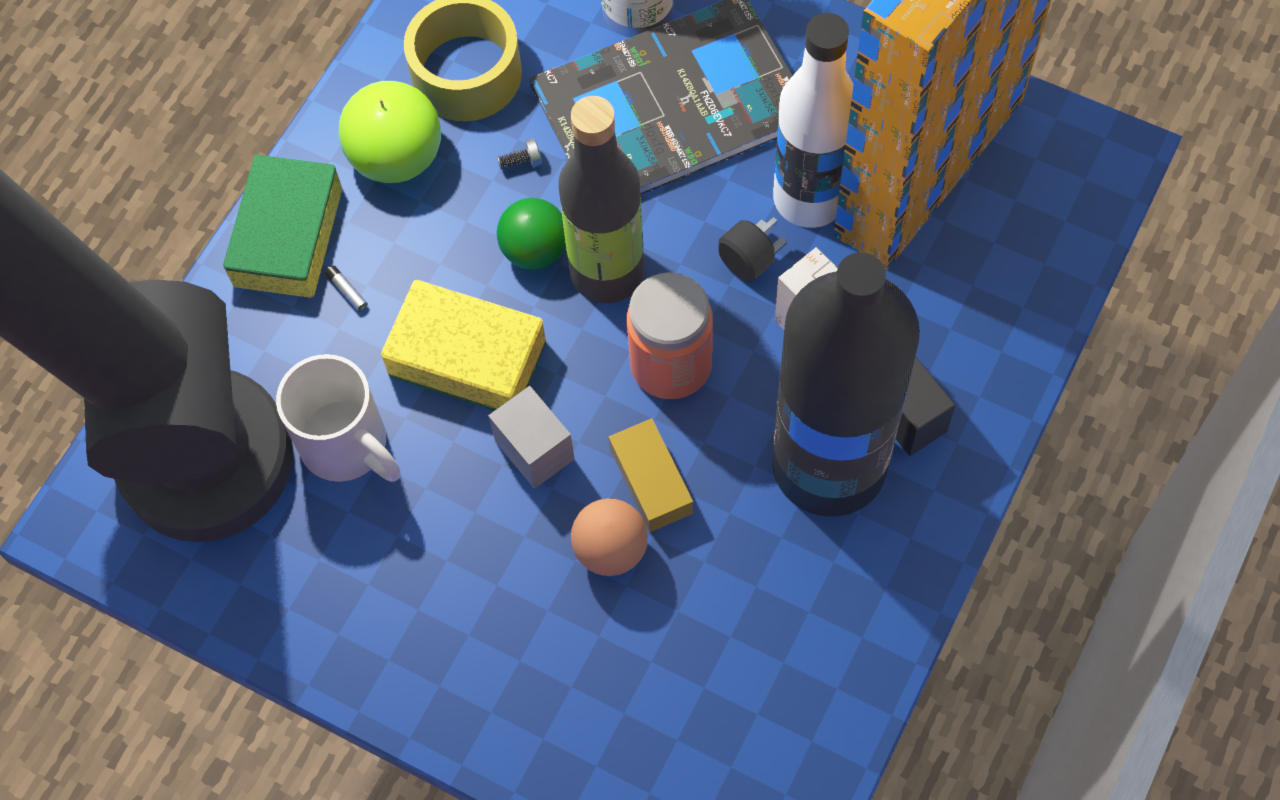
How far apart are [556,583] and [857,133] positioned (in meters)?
0.40

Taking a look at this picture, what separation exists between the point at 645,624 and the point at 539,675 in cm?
8.6

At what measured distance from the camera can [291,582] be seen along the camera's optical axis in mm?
1432

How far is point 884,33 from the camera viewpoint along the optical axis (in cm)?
126.0

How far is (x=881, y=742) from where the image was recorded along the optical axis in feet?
4.50

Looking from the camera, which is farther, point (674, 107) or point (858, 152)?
point (674, 107)

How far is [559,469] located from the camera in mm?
1460

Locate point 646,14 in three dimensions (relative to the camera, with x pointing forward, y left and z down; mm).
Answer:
(1590, -5, -321)

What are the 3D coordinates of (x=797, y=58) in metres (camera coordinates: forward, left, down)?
(1.606, -0.132, -0.287)

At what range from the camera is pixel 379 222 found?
5.098 ft

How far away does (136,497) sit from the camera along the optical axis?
4.676 feet

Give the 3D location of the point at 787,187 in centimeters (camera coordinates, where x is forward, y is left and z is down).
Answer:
(149.9, -11.6, -16.7)

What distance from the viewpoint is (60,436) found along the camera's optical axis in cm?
240.7

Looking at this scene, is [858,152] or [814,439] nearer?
[814,439]

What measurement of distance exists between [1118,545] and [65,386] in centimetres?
133.1

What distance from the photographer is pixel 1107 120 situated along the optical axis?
157.3cm

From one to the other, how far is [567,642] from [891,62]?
1.570ft

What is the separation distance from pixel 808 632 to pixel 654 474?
6.43 inches

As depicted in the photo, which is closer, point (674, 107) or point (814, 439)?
point (814, 439)

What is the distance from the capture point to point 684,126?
156.7 centimetres

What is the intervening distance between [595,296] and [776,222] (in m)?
0.15

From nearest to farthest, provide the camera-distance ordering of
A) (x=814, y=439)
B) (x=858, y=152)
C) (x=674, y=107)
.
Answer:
(x=814, y=439) → (x=858, y=152) → (x=674, y=107)

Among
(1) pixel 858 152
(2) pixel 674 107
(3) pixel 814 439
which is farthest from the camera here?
(2) pixel 674 107
